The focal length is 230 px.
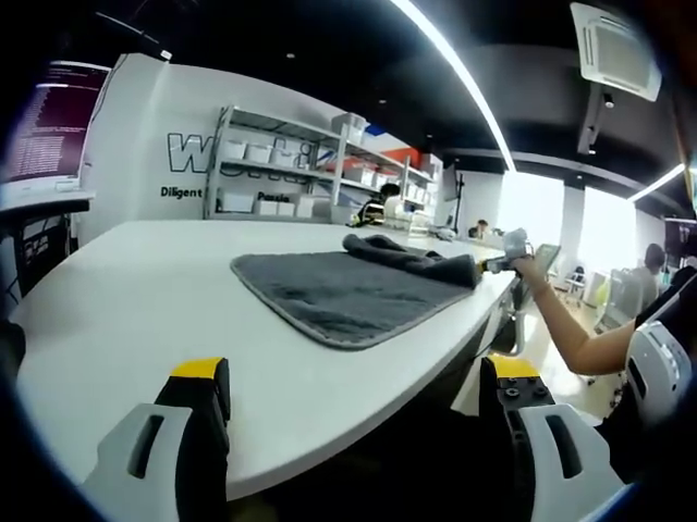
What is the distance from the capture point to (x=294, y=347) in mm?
179

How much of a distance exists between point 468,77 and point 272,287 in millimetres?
2814

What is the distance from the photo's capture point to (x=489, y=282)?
0.518m

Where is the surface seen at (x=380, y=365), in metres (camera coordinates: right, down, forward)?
(0.022, 0.085, 0.171)

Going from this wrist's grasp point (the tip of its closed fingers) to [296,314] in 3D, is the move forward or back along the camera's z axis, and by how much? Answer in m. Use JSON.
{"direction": "forward", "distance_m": 0.098}

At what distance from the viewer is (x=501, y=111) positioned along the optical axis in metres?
2.653

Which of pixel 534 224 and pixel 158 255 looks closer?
pixel 158 255

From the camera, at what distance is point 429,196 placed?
4.818 metres

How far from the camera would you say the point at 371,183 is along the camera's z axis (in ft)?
11.217

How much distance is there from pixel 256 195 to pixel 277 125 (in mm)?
943

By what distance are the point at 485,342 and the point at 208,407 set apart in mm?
656

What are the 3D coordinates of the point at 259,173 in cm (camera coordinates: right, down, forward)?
(-122.3, -113.3, 268.4)

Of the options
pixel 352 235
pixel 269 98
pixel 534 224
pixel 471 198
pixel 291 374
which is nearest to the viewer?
pixel 291 374

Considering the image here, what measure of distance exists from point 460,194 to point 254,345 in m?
2.573

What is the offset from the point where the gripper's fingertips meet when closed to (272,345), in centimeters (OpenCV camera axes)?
(-6.5, 2.0, 5.1)

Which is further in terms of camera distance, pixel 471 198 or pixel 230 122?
pixel 471 198

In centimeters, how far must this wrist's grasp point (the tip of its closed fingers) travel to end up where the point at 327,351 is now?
6.6

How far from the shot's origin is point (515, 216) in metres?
4.864

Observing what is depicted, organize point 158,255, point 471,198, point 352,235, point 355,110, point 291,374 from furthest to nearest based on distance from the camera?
point 471,198 → point 355,110 → point 352,235 → point 158,255 → point 291,374

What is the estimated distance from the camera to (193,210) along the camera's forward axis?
86.29 inches

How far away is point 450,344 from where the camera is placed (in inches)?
8.42

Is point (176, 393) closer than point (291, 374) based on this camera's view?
Yes

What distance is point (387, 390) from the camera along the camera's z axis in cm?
14.2

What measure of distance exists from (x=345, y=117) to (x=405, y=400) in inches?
134.98

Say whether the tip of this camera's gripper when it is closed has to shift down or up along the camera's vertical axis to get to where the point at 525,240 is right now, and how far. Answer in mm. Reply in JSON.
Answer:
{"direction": "up", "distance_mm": 101}

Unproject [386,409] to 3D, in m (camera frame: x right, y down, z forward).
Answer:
(0.021, 0.099, 0.129)

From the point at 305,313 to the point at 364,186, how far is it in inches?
128.01
